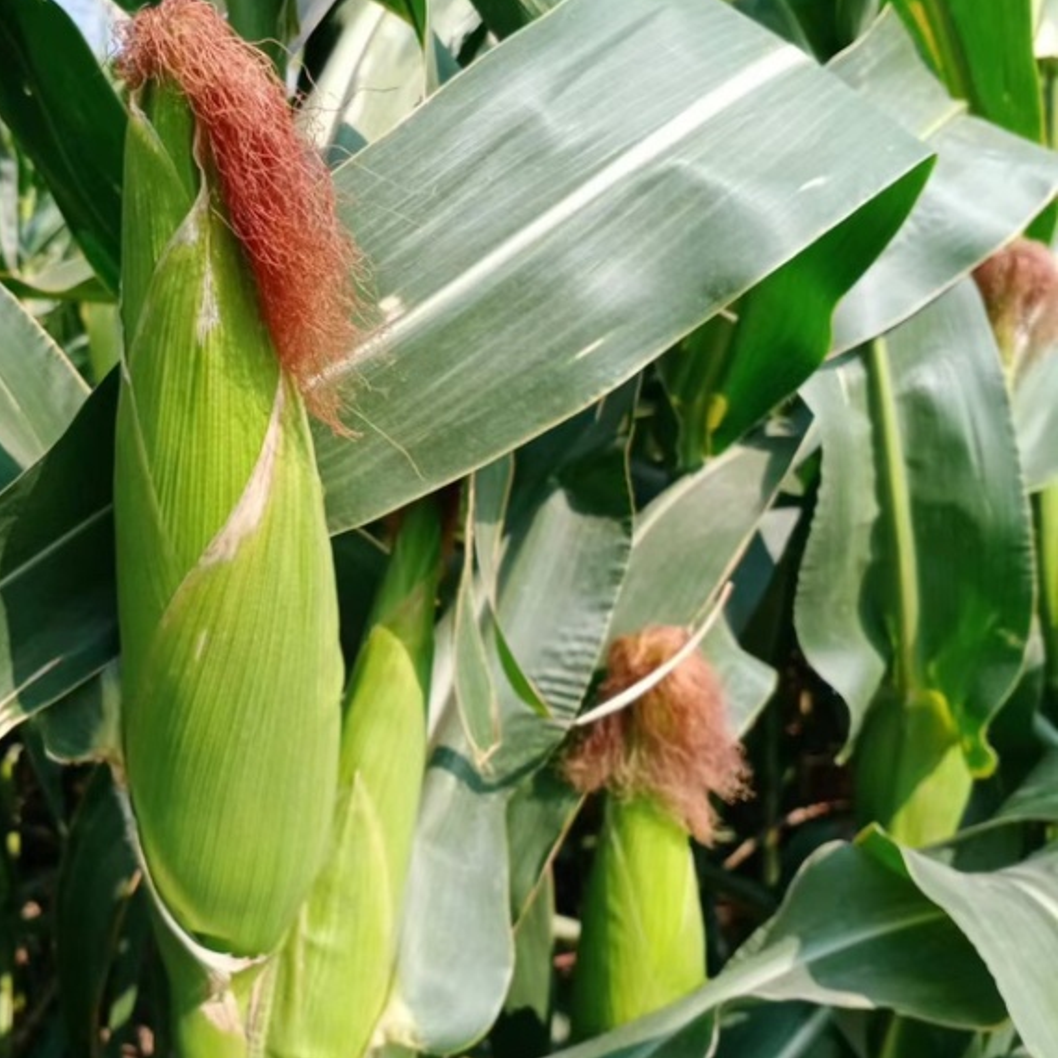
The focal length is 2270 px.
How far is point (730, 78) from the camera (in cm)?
61.6
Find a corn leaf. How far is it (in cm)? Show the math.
Pixel: (581, 221)
Endpoints: (320, 448), (800, 54)
Apparent size = √((800 - 320)² + (448 - 54)²) = 621 px
Actual size ≈ 16.4 cm
Distance from the camera = focal length · actual size / apparent size = 2270 · 16.4 / 621 = 59.9 cm
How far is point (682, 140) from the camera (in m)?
0.60
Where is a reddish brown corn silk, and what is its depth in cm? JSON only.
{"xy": [257, 177], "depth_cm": 54.1}
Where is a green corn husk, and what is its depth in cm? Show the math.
Pixel: (218, 568)
Endpoints: (169, 86), (253, 954)
Apparent size = √((253 - 169)² + (954 - 86)²) = 872 px
Actual size ≈ 22.0 cm
Distance from the camera = focal length · actual size / apparent size = 2270 · 22.0 / 872 = 57.3 cm
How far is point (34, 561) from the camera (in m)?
0.62
